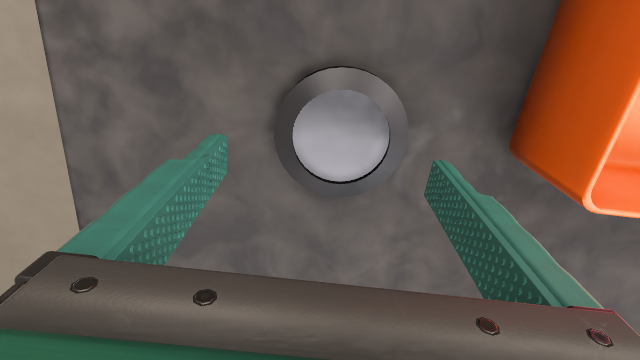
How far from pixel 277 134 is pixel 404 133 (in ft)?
0.307

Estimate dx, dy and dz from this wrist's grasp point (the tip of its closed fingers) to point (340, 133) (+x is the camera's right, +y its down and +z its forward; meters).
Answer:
(0.010, -0.026, 0.049)

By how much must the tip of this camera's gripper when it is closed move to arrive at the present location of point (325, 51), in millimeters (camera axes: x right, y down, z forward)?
(-1, -82, 36)

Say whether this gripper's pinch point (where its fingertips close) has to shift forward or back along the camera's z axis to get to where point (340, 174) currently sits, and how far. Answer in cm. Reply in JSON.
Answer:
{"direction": "forward", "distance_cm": 6.2}

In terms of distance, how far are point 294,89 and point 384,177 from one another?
95 millimetres

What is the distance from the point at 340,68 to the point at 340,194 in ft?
0.315

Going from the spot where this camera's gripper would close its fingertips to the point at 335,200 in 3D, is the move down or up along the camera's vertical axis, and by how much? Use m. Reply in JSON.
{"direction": "down", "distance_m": 0.026}

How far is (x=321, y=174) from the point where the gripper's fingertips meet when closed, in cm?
6.3

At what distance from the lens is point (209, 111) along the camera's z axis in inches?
10.36

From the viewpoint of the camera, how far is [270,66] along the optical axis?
0.249 meters

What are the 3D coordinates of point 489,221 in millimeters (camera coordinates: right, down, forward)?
(69, 17, 140)

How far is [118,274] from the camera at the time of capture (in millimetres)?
73

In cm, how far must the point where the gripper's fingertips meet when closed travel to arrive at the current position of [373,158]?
6.7

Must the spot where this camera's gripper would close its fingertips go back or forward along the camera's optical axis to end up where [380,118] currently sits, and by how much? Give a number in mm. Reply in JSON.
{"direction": "forward", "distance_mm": 44}

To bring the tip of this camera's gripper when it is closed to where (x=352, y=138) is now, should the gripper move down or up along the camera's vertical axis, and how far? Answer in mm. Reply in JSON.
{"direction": "up", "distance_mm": 23}

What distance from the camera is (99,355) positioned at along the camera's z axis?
0.055m

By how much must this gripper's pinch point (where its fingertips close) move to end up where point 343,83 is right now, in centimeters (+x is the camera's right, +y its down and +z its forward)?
(1.1, -5.8, 3.0)

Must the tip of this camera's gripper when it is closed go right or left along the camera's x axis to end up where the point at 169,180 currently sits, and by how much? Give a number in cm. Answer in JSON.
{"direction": "left", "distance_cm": 6.5}

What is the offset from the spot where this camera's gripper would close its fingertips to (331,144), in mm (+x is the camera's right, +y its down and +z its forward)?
(3, -18, 52)

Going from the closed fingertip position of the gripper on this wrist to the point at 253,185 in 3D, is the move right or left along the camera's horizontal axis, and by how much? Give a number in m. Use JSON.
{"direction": "left", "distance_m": 0.060}
